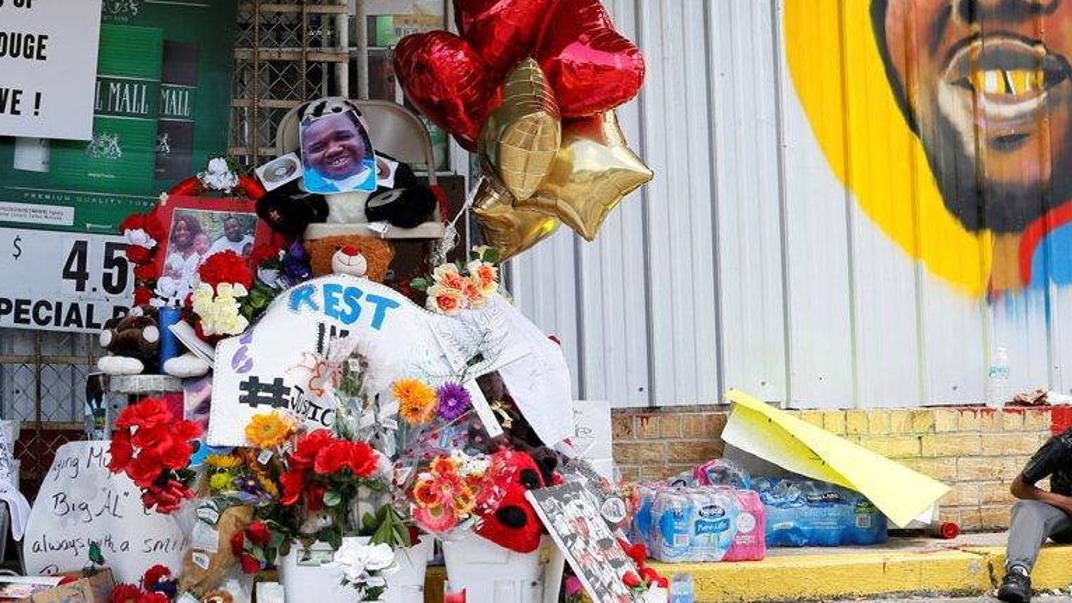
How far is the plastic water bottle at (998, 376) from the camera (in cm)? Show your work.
Endpoints: (999, 345), (996, 407)
Physical span ≈ 29.0 cm
Span in pixels = √((999 - 996)² + (407 - 345)²) = 62 px
Focal length ≈ 1750 px
Distance from the camera = focal length × physical span / span in pixels = 1750 × 29.0 / 62 = 818.5 cm
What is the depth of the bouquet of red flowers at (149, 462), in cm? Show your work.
Endpoints: (157, 397), (158, 513)
Physical span ≈ 36.5 cm
Span in pixels = √((158 - 157)² + (513 - 397)²) = 116 px
Distance from the camera = focal length × physical span / span in pixels = 1750 × 36.5 / 116 = 550.6 cm
